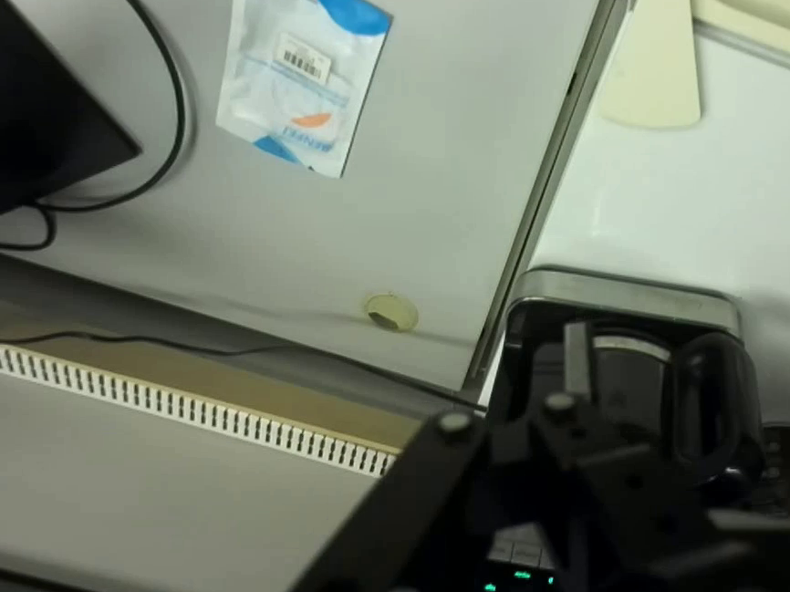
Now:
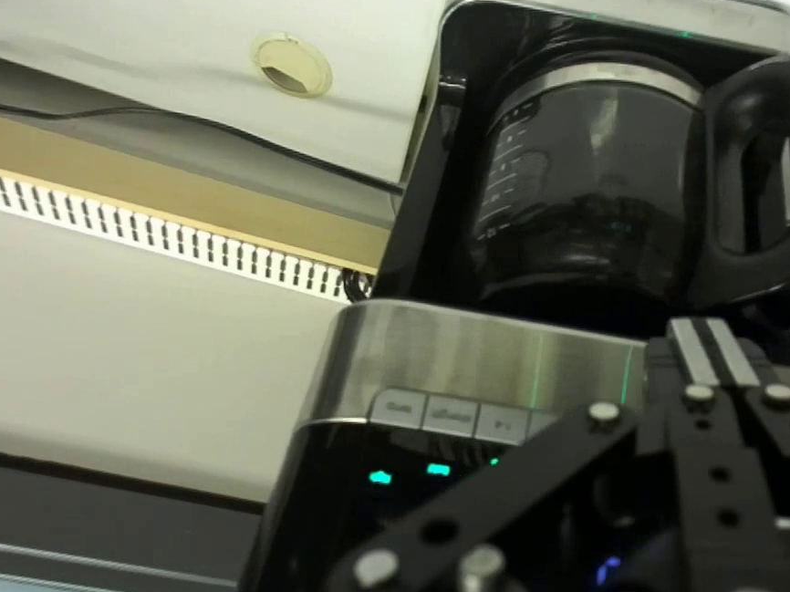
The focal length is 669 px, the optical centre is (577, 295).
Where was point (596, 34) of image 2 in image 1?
[603, 317]
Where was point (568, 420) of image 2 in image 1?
on the gripper
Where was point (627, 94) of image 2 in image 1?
[622, 356]
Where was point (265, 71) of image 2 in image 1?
[370, 315]
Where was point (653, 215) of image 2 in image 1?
[640, 433]
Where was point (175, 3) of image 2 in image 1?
[314, 273]
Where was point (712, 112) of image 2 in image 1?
[676, 365]
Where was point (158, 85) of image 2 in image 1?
[290, 325]
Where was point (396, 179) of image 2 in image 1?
[458, 388]
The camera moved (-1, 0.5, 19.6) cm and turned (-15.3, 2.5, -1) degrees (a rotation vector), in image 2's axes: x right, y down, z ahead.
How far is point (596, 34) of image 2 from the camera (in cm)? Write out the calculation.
Match in image 1: (603, 317)
Lens distortion: small
With the camera's turn undone = (603, 317) rotated by (15.3, -2.5, 1) degrees = (575, 136)
Disparity in y = 136 - 34 = 102 px
Pixels from centre = 136 - 295 = -159 px
Depth = (focal length * move down - pixels from centre * move ahead) / disparity = (669 * 0.5 - (-159) * 19.6) / 102 = (334.5 - (-3116.4)) / 102 = 3450.9 / 102 = 33.8 cm
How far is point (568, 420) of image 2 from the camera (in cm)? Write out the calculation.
Match in image 1: it moves with the camera, so can't triangulate
Depth ≈ 12.1 cm
